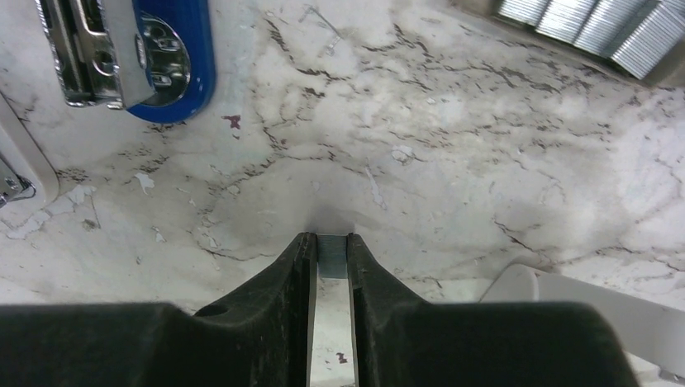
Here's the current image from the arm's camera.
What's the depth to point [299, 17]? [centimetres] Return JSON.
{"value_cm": 11}

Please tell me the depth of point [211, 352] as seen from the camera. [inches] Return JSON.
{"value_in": 2}

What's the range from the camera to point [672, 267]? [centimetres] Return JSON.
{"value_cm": 15}

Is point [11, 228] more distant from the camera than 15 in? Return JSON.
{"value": false}

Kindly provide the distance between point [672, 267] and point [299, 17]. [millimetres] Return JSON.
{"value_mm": 185}

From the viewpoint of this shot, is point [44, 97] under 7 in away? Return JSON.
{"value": true}

